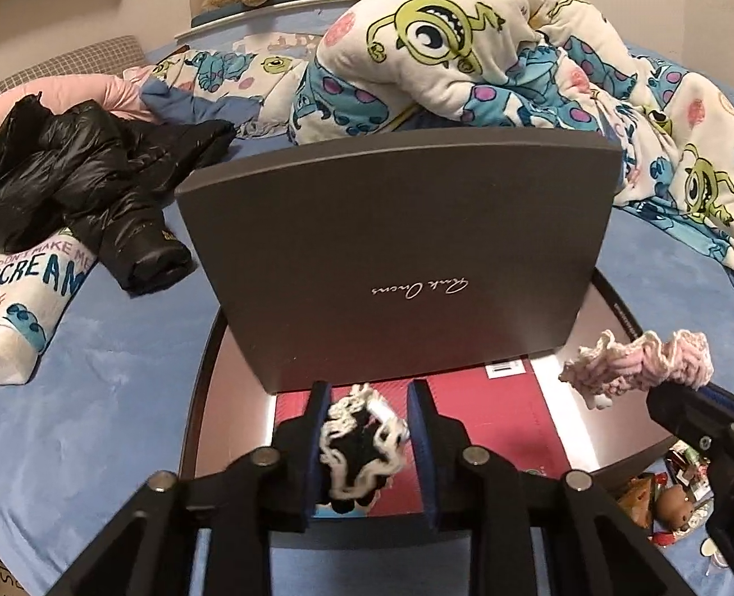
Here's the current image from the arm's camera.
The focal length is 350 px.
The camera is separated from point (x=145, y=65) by 1026 mm.
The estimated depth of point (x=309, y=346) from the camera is 281 mm.
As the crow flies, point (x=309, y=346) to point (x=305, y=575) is 192 mm.
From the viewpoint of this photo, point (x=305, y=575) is 200 mm away.
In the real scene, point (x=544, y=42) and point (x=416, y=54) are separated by 337 mm, point to point.
